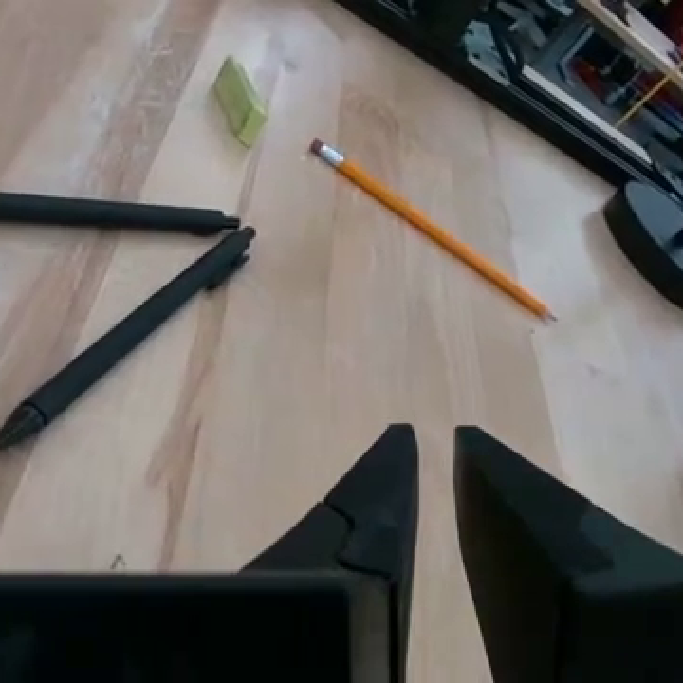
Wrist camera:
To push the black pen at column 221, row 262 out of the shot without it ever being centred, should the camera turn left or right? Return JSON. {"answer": "right"}
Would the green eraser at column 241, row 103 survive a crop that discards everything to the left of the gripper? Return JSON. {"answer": "no"}
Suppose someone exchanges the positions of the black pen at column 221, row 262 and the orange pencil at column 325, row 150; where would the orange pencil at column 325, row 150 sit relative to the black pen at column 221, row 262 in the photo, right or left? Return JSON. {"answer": "left"}
